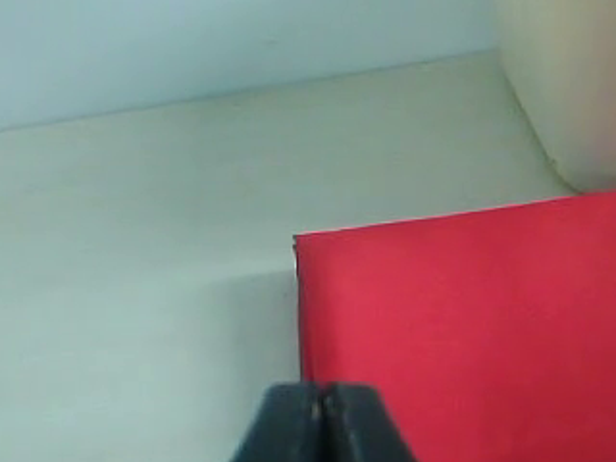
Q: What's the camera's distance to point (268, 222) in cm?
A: Approx. 55.2 centimeters
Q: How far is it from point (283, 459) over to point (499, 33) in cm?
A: Approx. 59.1 centimeters
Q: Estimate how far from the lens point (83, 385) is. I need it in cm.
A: Approx. 45.1 centimeters
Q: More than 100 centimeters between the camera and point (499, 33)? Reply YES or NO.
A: NO
